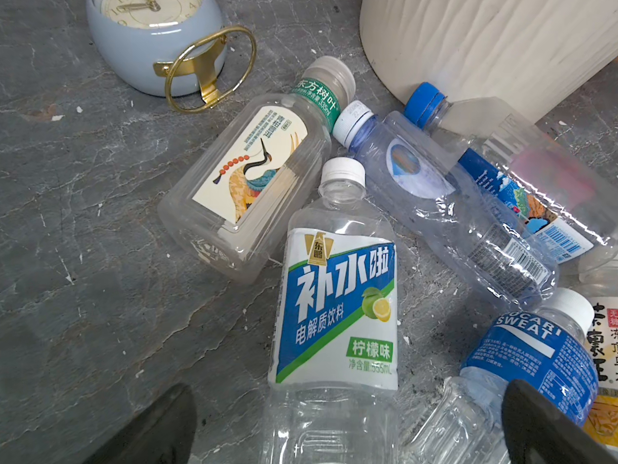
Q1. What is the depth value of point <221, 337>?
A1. 214 mm

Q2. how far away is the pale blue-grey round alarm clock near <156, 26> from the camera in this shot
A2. 226 mm

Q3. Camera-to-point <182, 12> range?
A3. 234 mm

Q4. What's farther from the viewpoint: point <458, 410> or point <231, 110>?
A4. point <231, 110>

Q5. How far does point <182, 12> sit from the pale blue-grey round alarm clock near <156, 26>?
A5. 21 mm

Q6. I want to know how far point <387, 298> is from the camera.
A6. 170 mm

